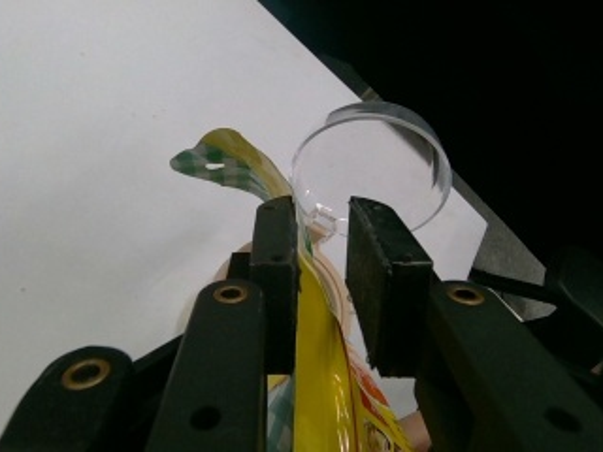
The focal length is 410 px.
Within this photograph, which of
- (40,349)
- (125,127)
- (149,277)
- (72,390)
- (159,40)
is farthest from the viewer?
(159,40)

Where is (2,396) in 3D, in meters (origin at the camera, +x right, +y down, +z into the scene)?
(-0.164, 0.094, 0.215)

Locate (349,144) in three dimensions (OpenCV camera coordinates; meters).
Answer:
(0.023, -0.040, 0.201)

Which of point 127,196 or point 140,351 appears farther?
point 127,196

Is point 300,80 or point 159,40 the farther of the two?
point 300,80

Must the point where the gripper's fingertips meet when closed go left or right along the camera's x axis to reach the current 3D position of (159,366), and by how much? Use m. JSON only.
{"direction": "left", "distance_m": 0.029}

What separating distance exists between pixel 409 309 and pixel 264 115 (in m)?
0.338

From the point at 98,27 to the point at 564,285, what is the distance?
1.567 ft

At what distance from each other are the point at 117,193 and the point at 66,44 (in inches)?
5.45

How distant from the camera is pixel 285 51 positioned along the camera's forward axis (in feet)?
1.461

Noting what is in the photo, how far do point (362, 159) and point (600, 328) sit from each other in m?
0.329

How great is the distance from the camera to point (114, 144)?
1.003ft

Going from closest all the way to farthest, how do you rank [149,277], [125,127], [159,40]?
[149,277] → [125,127] → [159,40]

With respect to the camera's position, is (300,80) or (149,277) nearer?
(149,277)

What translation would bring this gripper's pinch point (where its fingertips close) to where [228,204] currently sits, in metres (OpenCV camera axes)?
(-0.064, -0.020, 0.222)

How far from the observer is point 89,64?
32.2 cm

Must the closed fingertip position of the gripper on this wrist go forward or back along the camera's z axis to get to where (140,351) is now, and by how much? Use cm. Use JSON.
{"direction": "forward", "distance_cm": 14.6}

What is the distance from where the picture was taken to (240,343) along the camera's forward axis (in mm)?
62

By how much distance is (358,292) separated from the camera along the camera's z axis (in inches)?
3.91

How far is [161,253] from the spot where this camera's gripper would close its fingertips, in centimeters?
20.8

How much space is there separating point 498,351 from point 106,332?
0.249 m

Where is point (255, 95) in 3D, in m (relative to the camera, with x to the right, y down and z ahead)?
(-0.045, -0.128, 0.397)

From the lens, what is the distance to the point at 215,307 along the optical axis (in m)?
0.070

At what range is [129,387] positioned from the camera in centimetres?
5.9

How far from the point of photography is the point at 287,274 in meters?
0.081

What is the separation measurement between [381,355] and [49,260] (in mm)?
243

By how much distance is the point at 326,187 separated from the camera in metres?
0.219
